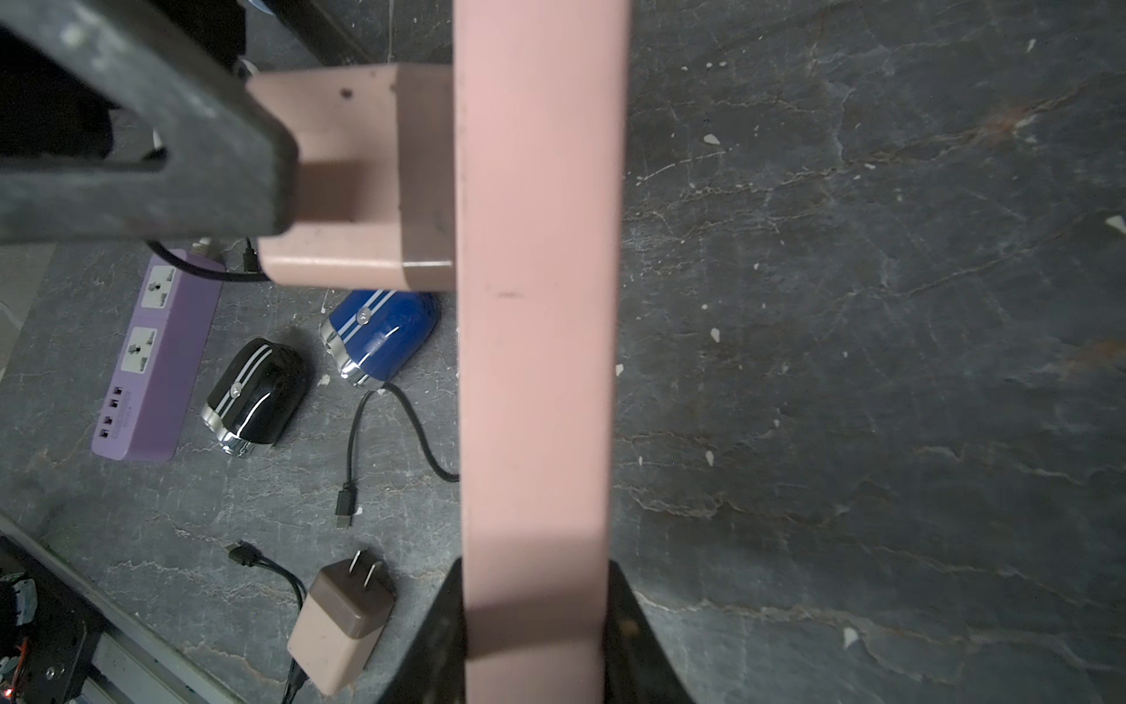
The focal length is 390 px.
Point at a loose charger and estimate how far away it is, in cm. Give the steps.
Pixel: (341, 622)
Edge pixels: (303, 601), (379, 639)
Size in the image = √((379 - 303)² + (639 - 601)²) = 85 px
Physical size ≈ 4.4 cm
Distance = focal length · physical size / size in the image = 390 · 4.4 / 85 = 20.2 cm
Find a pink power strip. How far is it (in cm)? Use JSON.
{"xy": [536, 304], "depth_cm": 6.0}
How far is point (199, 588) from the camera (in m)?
0.277
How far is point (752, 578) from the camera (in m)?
0.175
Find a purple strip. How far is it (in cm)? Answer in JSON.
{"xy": [155, 352], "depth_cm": 30.2}
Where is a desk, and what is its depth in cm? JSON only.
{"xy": [853, 366], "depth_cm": 17.9}
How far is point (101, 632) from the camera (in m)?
0.299
